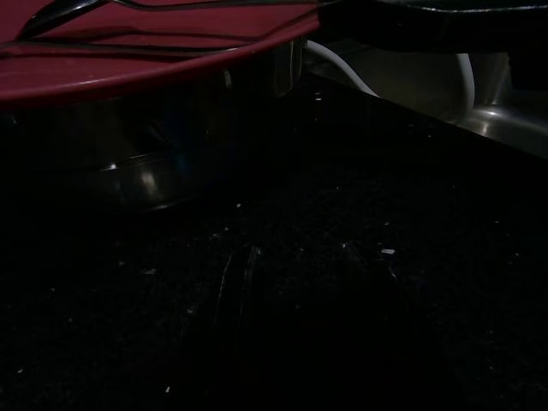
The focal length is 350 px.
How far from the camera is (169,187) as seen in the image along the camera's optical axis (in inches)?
6.00

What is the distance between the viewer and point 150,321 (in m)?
0.111

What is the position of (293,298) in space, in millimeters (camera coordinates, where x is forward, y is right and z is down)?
(116, 6, 31)

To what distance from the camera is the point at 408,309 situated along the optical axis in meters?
0.076

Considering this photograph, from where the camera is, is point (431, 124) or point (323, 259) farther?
point (431, 124)

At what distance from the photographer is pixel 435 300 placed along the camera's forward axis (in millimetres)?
122

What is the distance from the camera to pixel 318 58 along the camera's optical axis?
40.5 centimetres

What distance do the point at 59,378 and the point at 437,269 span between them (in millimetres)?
137

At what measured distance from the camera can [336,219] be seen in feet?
0.478

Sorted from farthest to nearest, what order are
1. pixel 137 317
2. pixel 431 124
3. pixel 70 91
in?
pixel 431 124 > pixel 137 317 > pixel 70 91

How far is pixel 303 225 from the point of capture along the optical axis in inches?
5.68

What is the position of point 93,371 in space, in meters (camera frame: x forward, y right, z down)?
(0.112, -0.059, 0.054)

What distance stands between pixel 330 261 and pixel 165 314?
0.060 meters

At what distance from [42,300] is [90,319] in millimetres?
29

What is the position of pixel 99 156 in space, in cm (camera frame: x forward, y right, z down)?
(14.6, -7.4, -2.1)

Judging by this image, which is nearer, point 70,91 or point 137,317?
point 70,91

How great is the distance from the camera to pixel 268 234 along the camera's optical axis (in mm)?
141

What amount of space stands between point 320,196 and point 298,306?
0.061 metres

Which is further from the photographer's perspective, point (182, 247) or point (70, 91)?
point (182, 247)

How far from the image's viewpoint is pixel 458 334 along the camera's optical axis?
0.110 metres

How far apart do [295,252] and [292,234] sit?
10mm

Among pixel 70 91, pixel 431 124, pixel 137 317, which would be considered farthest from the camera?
pixel 431 124

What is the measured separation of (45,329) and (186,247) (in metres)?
0.057
